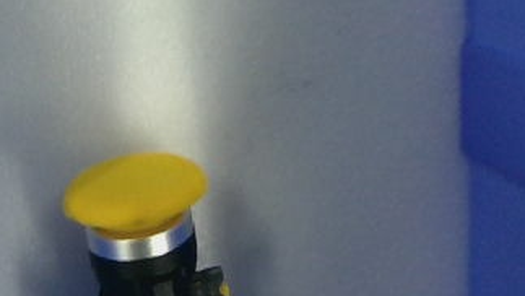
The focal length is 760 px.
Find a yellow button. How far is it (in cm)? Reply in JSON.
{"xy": [134, 195], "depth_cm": 20.2}
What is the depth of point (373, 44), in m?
0.221
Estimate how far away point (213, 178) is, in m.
0.226
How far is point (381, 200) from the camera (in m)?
0.229
